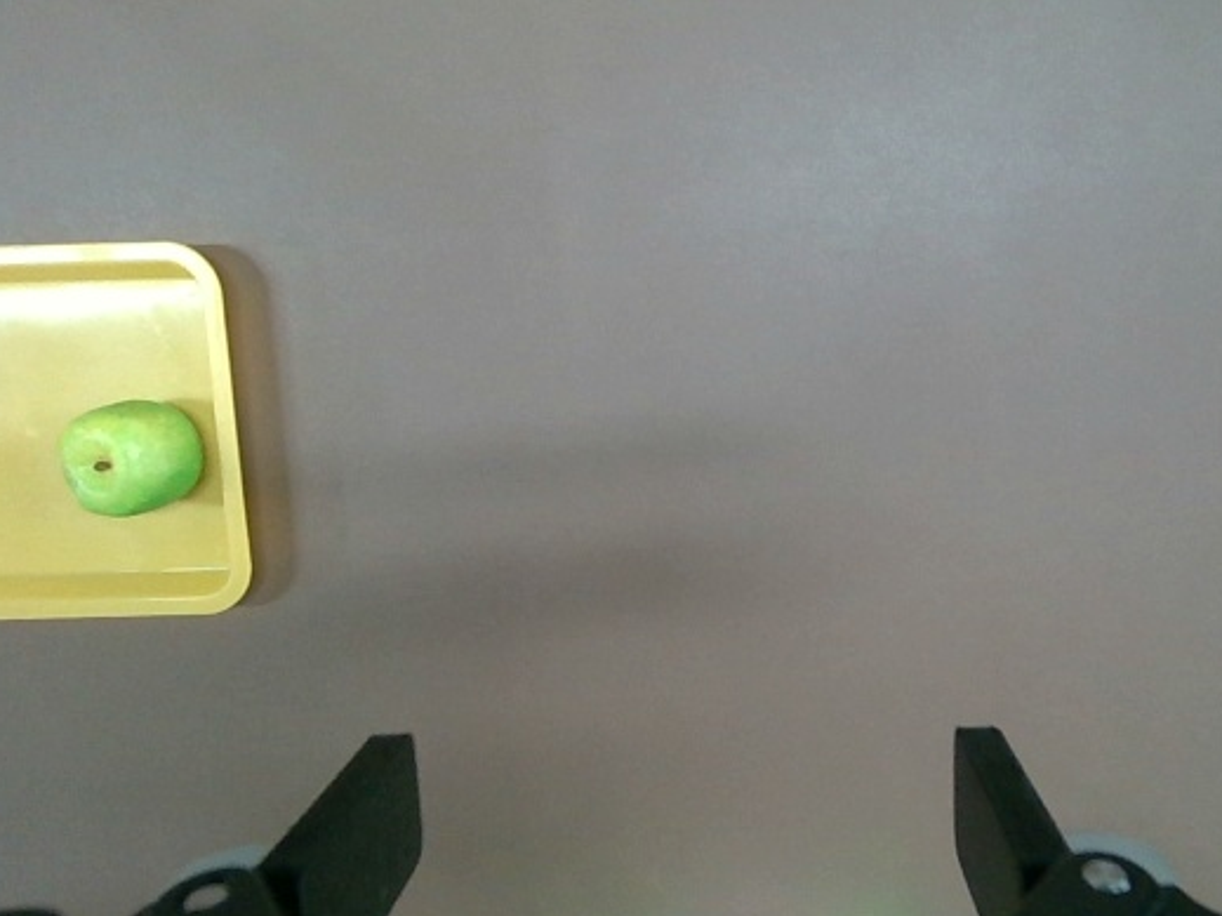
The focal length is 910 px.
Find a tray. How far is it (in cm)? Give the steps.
Pixel: (95, 323)
Opposite edges: (120, 243), (120, 615)
Span in the image = 615 - 243 = 372 px
Actual span ≈ 27.0 cm
Distance = focal length * actual span / span in the image = 910 * 27.0 / 372 = 66.0 cm
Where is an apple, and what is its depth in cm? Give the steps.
Pixel: (133, 453)
Opposite edges: (120, 404), (146, 509)
Span in the image = sqrt((146 - 120)^2 + (509 - 404)^2) = 108 px
Actual span ≈ 7.3 cm
Distance = focal length * actual span / span in the image = 910 * 7.3 / 108 = 61.5 cm
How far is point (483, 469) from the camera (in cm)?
65.9
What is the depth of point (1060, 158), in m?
0.615
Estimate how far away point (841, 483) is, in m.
0.654
